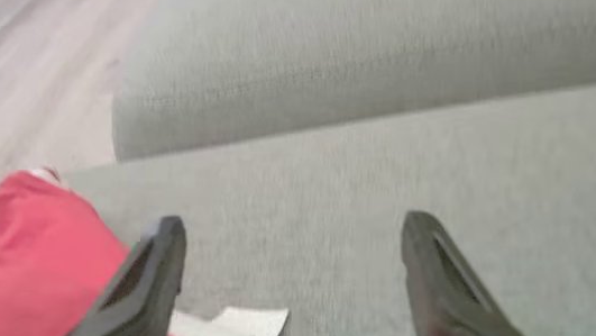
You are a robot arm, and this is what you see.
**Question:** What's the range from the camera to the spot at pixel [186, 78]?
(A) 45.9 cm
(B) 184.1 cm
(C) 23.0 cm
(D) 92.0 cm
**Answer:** A

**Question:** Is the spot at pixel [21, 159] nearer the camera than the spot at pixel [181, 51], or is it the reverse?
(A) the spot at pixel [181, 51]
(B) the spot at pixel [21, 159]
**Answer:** A

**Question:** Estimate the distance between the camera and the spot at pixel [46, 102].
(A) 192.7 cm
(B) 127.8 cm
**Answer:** B

